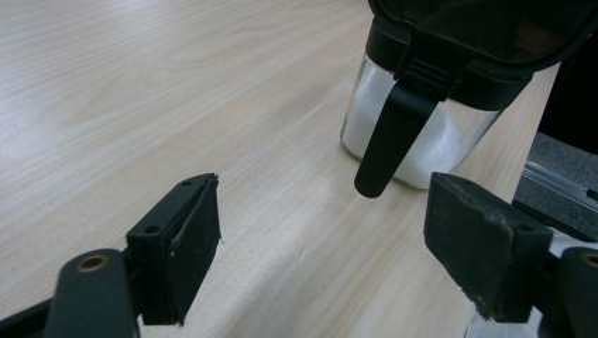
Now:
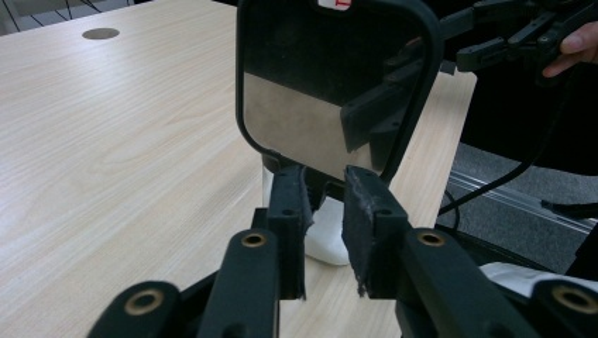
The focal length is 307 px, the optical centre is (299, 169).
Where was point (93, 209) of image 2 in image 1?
[162, 102]
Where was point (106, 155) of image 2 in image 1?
[172, 54]
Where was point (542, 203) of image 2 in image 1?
[588, 192]
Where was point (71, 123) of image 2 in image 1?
[134, 20]
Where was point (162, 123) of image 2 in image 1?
[228, 31]
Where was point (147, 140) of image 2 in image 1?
[213, 45]
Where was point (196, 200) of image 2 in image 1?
[267, 108]
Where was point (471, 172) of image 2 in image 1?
hidden
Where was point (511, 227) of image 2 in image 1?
[548, 212]
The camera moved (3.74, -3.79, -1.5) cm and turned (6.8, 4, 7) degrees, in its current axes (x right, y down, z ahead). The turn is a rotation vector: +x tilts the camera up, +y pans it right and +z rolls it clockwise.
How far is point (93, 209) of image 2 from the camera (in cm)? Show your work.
Same point in image 1: (162, 102)
Lens distortion: small
Without the rotation = (162, 102) rotated by (-6.8, -4, -7) degrees = (133, 156)
Shift in y = 156 - 209 = -53 px
Pixels from centre = 156 - 169 = -13 px
Depth = (focal length * move down - pixels from centre * move ahead) / shift = (307 * (-3.79) - (-13) * (-1.5)) / (-53) = (-1163.53 - 19.5) / (-53) = -1183.03 / (-53) = 22.3 cm
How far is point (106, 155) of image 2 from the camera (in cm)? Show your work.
Same point in image 1: (172, 54)
Lens distortion: small
Without the rotation = (172, 54) rotated by (-6.8, -4, -7) degrees = (140, 108)
Shift in y = 108 - 155 = -47 px
Pixels from centre = 108 - 169 = -61 px
Depth = (focal length * move down - pixels from centre * move ahead) / shift = (307 * (-3.79) - (-61) * (-1.5)) / (-47) = (-1163.53 - 91.5) / (-47) = -1255.03 / (-47) = 26.7 cm
